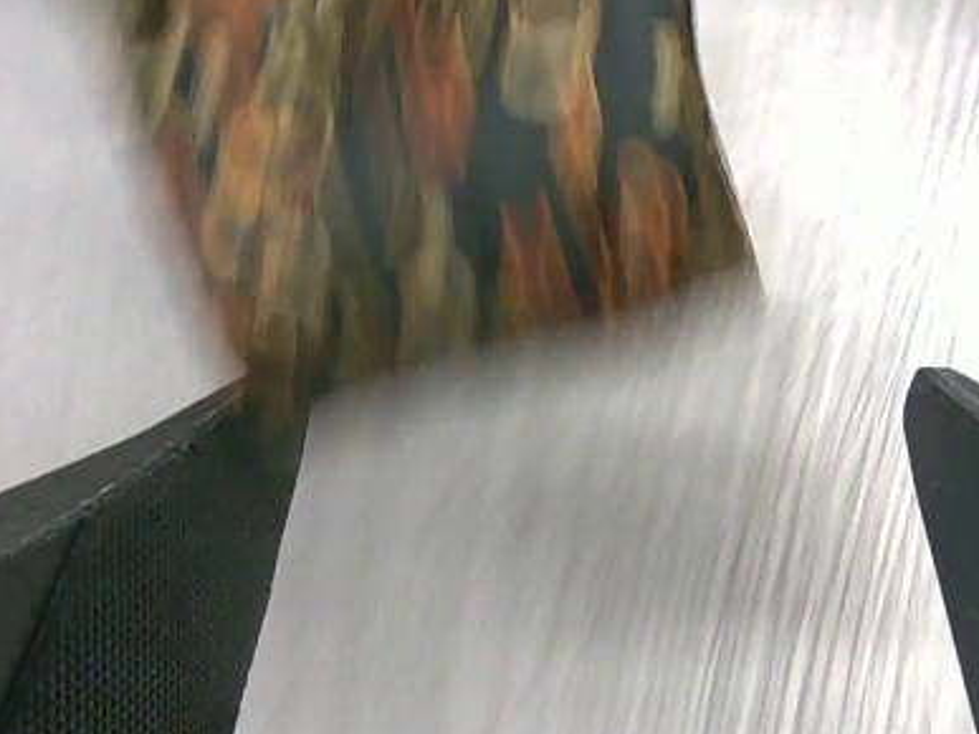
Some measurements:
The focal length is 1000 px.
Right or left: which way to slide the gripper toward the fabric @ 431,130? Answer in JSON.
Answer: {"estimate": "left"}
